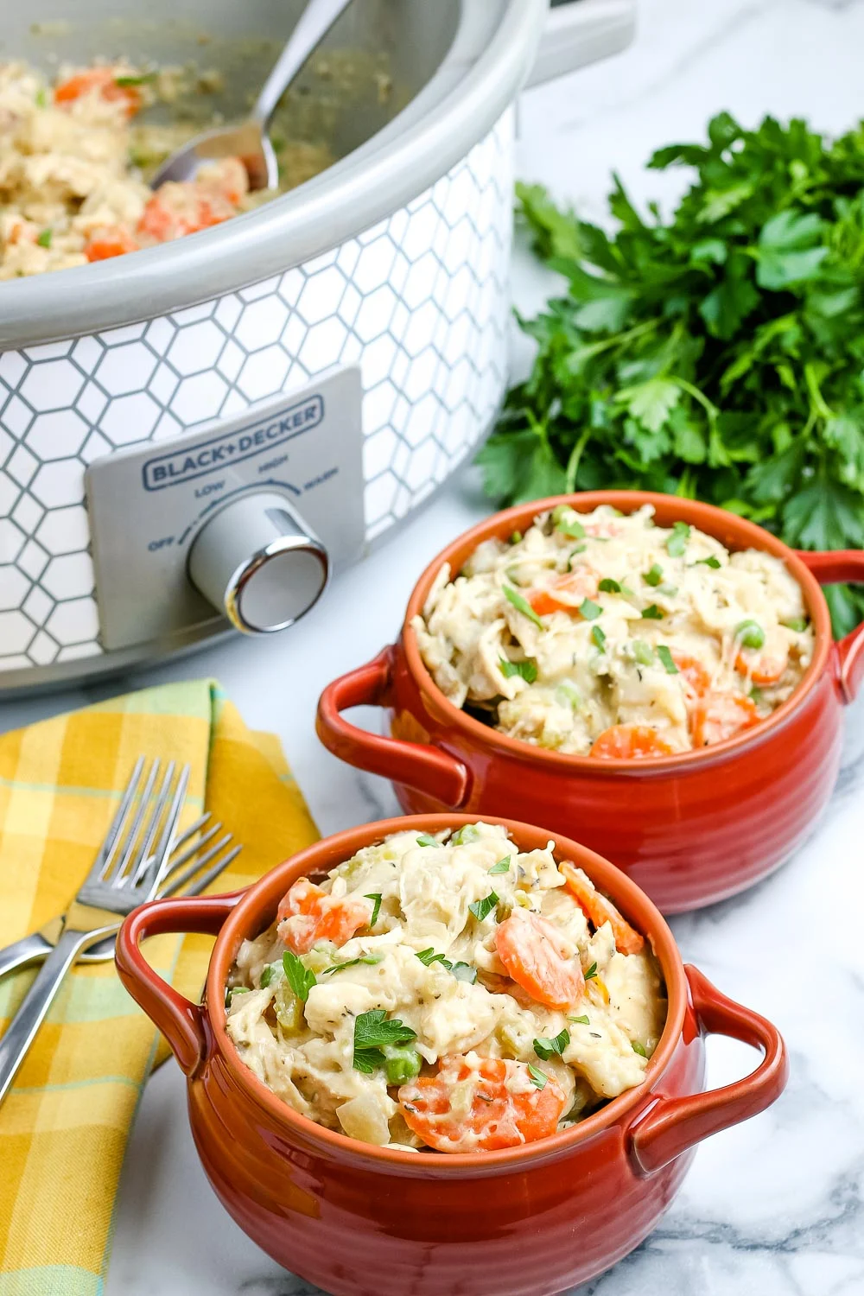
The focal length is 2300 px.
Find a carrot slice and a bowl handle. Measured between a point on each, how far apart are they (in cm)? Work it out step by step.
Carrot slice: pixel (487, 1107), depth ≈ 56.4 cm
Bowl handle: pixel (713, 1104), depth ≈ 56.2 cm
Gap across the image ≈ 5.5 cm
Depth gap = 56.4 - 56.2 = 0.2 cm
Straight-line distance = √(gap across the image² + depth gap²) = √(5.5² + 0.2²) = 5.5 cm
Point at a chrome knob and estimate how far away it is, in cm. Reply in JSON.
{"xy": [258, 562], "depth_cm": 72.2}
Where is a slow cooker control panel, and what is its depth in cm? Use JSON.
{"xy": [230, 517], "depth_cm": 73.2}
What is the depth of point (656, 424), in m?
0.82
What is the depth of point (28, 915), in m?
0.70
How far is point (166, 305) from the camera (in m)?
0.67
